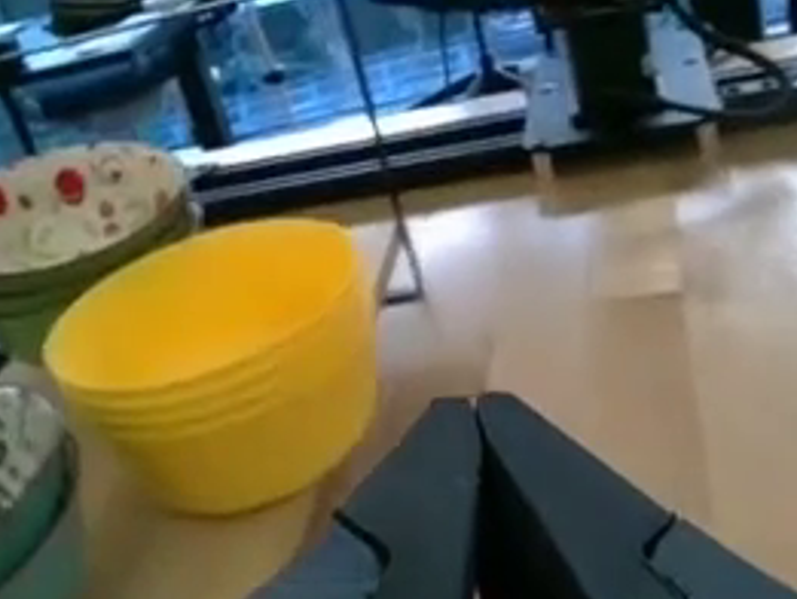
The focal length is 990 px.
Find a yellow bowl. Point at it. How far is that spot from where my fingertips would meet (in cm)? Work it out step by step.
Where the fingertips would meet: at (476, 446), depth ≈ 11.0 cm
Yellow bowl: at (215, 304), depth ≈ 40.0 cm
Forward = object depth − fingertip depth = 40.0 − 11.0 = 29.0 cm
Right of the fingertips ≈ -7.8 cm
Down from the fingertips ≈ -0.7 cm
Total distance = √(forward² + right² + down²) = √(29.0² + (-7.8)² + (-0.7)²) = 30.0 cm
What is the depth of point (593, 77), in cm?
64.9
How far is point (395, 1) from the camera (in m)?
3.091
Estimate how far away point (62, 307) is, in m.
0.415
